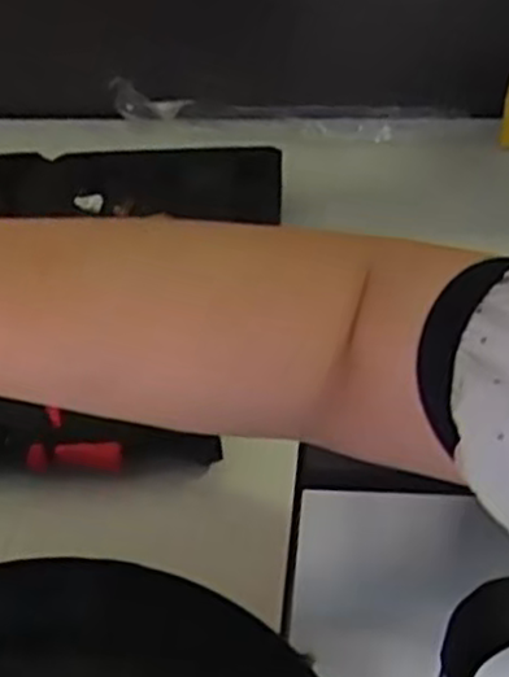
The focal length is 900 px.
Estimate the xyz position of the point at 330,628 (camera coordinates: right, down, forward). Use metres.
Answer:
(0.066, 0.251, 0.756)

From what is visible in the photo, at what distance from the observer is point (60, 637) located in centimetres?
37.5

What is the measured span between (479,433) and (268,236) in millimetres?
114

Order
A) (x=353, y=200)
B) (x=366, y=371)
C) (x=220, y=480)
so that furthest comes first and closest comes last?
(x=353, y=200) > (x=220, y=480) > (x=366, y=371)

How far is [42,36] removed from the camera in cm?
75.5

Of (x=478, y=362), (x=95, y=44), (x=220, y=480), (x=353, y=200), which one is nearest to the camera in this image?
(x=478, y=362)

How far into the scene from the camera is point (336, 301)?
34.4cm

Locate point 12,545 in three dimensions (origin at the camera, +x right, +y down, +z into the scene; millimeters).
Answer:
(-126, 108, 461)

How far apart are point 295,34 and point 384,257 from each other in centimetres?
41.6

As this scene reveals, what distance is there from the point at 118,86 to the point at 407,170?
236mm

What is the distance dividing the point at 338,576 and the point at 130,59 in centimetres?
45.2

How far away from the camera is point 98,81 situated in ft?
2.558

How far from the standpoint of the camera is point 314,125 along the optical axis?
2.381 feet

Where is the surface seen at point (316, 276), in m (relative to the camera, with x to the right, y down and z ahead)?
(0.023, -0.023, 0.349)

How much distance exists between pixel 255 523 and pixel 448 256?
17.7 cm

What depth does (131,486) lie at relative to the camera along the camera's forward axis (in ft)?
1.550

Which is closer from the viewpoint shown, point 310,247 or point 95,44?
point 310,247

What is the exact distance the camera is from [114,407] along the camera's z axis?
0.328 m

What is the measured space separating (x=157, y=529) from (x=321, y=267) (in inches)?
7.38

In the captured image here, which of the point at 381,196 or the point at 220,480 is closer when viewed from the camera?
the point at 220,480

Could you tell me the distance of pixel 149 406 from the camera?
335 mm

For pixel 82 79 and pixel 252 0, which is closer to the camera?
pixel 252 0

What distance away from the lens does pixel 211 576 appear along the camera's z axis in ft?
1.503
